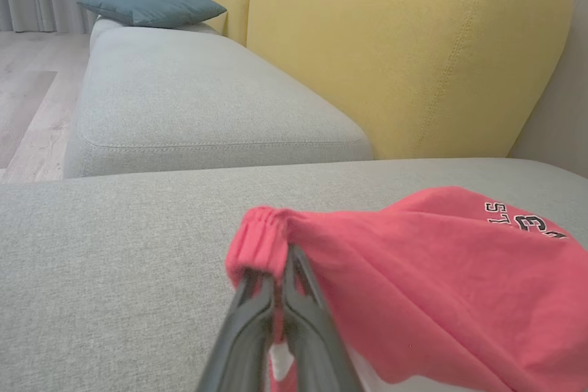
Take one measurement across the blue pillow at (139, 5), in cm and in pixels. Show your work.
Physical size ≈ 60.8 cm
Edges: (82, 5), (221, 5)
Apparent size = 221 - 82 = 139 px
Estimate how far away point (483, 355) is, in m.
0.13
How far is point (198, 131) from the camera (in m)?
0.54
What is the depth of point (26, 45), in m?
2.32
